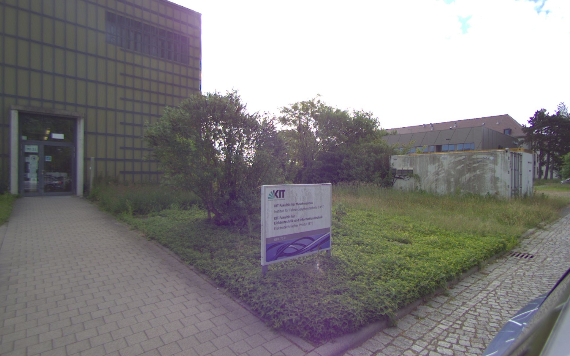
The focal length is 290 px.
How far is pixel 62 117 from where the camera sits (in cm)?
1320

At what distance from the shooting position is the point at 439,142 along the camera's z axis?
2281 inches

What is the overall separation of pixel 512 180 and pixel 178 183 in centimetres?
1494

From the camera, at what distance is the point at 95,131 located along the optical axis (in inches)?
548

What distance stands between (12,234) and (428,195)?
49.9 feet

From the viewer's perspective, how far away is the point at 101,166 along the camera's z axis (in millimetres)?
14120

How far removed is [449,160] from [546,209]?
581 centimetres

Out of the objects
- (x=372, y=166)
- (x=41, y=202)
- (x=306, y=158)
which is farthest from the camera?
(x=306, y=158)

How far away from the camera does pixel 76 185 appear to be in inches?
530

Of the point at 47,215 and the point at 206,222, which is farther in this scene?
the point at 47,215

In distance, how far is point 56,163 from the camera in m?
13.1

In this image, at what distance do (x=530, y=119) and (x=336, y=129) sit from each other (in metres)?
78.5

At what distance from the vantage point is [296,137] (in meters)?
23.1

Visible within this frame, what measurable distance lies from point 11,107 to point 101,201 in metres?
6.00

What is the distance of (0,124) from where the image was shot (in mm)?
11794

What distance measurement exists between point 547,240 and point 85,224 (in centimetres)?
1075

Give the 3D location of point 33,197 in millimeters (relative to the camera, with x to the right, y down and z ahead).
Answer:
(-10116, 907, 12053)

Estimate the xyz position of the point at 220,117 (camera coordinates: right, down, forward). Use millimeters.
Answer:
(-1238, -1109, 5991)

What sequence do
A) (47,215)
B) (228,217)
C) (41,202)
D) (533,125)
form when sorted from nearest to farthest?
1. (228,217)
2. (47,215)
3. (41,202)
4. (533,125)

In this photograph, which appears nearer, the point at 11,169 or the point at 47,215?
the point at 47,215

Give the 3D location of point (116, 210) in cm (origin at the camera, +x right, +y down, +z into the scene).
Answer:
(-469, 99, 837)

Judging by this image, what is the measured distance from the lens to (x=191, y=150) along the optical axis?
6193 mm

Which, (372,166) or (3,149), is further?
(372,166)
